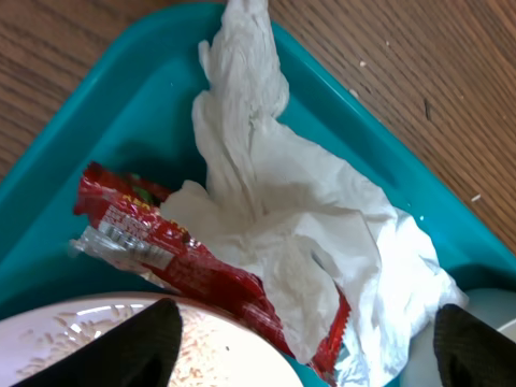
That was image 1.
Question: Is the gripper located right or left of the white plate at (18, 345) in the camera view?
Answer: right

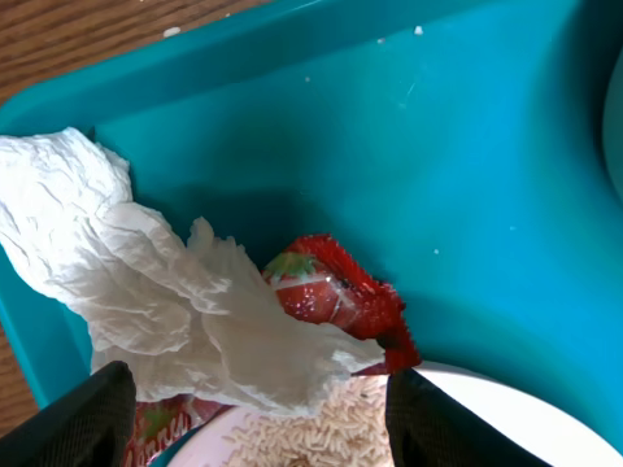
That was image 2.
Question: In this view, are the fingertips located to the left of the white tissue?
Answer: no

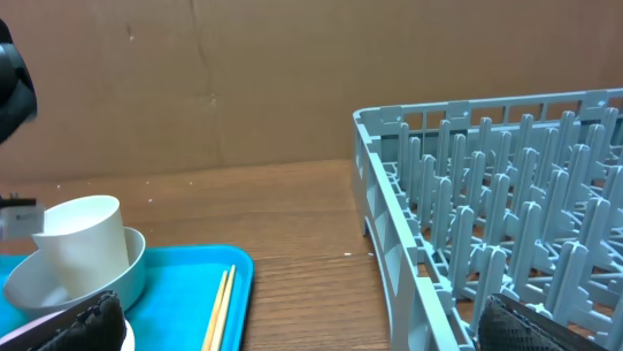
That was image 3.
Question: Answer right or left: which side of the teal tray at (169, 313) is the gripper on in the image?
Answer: right

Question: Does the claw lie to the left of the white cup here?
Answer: no

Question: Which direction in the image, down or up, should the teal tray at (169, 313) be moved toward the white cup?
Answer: up

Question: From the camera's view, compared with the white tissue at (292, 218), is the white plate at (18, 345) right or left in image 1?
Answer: left

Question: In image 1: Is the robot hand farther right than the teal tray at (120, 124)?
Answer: yes

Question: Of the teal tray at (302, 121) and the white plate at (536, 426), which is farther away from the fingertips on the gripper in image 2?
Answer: white plate

